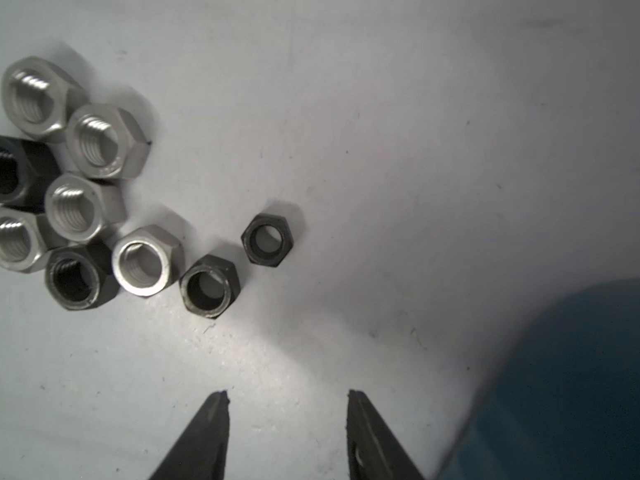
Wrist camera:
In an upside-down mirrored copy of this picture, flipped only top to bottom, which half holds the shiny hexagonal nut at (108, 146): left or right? left
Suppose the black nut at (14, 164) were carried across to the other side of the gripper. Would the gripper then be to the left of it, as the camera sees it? yes
